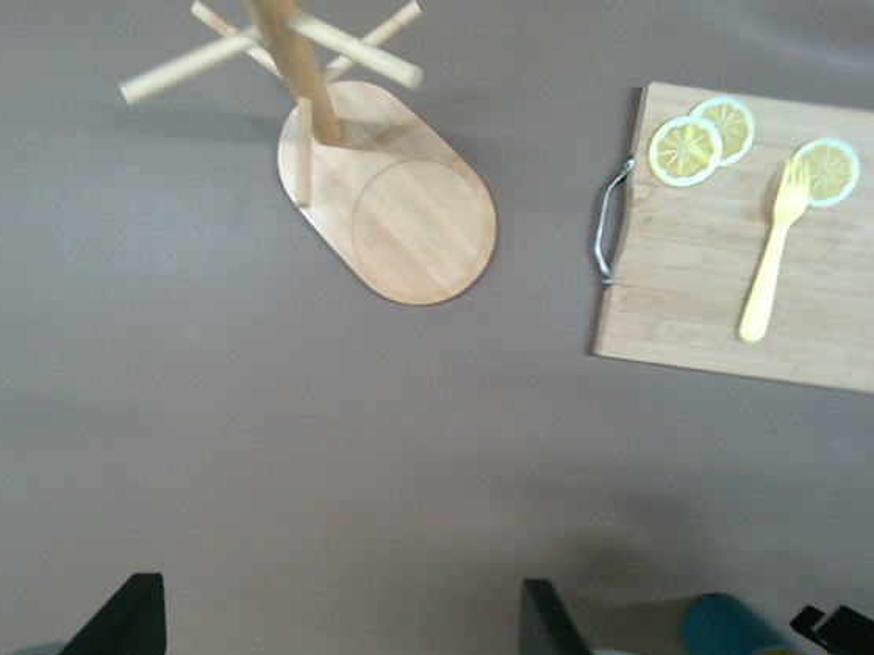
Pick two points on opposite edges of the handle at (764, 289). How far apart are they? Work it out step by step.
Actual span ≈ 10.4 cm
Opposite edges: (748, 341), (784, 226)
Span in the image = sqrt((784 - 748)^2 + (341 - 226)^2) = 121 px
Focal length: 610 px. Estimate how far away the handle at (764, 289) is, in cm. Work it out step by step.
Depth = focal length * actual span / span in the image = 610 * 10.4 / 121 = 52.4 cm
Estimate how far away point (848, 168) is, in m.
0.53
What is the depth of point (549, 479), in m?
0.58
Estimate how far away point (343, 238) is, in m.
0.55
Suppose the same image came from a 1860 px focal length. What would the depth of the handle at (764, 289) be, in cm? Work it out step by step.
Depth = focal length * actual span / span in the image = 1860 * 10.4 / 121 = 159.9 cm
